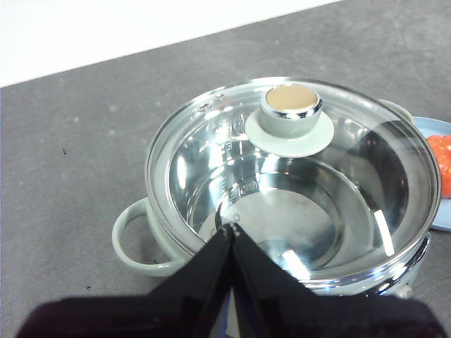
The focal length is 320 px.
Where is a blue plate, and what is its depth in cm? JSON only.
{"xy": [430, 127], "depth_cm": 49.8}
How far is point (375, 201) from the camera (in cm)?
31.1
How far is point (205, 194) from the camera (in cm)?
34.8
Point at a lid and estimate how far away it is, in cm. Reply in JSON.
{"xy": [337, 205], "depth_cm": 35.5}
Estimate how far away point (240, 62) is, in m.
0.700
